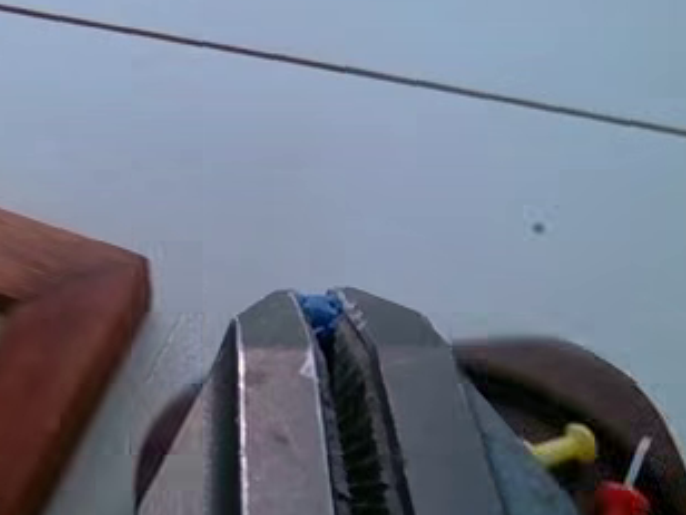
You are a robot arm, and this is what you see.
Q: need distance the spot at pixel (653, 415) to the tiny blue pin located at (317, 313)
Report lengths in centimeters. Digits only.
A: 8.3
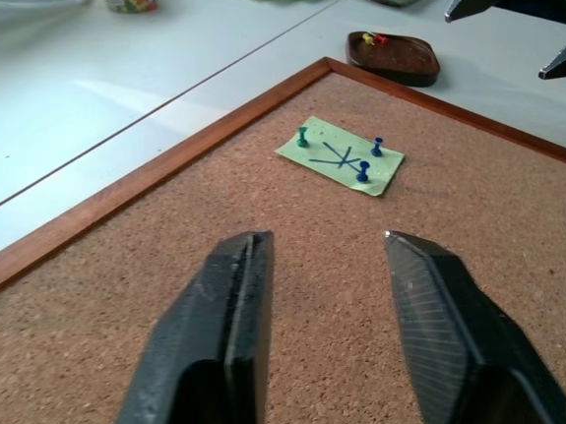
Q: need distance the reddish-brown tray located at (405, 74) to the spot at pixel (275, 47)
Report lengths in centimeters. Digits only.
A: 13.2
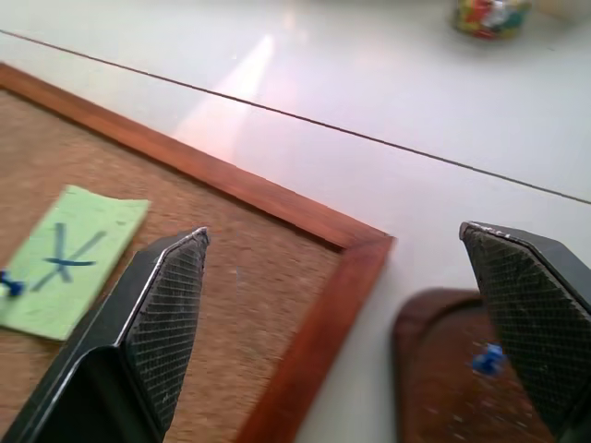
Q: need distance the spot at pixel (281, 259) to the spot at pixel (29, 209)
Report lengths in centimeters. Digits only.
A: 13.9
